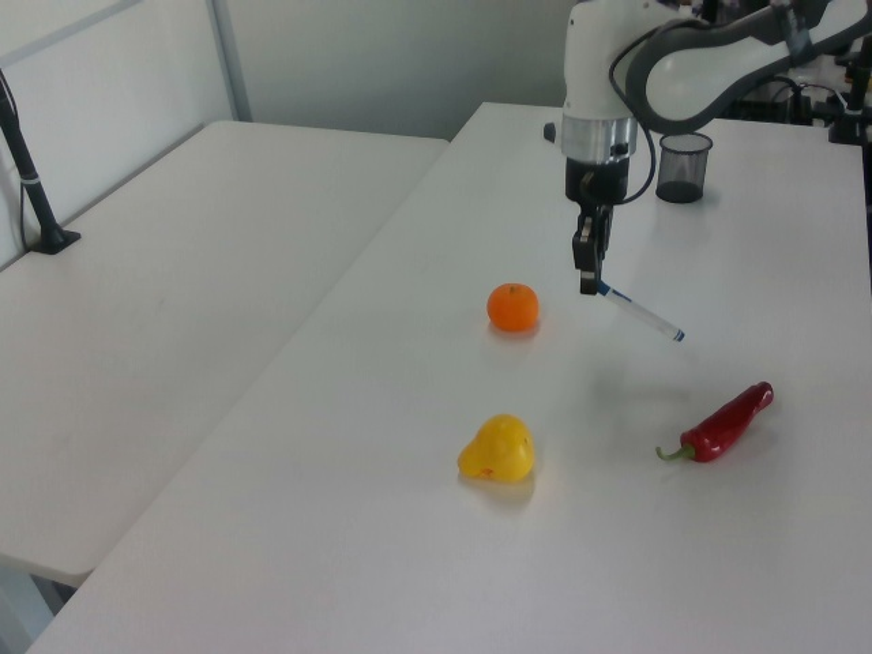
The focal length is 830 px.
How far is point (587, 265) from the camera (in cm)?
102.0
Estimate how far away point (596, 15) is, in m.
0.887
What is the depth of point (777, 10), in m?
0.779
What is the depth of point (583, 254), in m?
0.999
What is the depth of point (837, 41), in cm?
78.0
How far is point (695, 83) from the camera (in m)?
0.806
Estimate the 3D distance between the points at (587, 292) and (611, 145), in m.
0.198
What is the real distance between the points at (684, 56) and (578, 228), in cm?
26.9
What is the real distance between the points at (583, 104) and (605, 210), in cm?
15.0
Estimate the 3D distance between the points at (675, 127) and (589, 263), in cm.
22.4
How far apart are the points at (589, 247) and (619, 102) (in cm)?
16.7
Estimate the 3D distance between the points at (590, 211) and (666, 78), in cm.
21.2
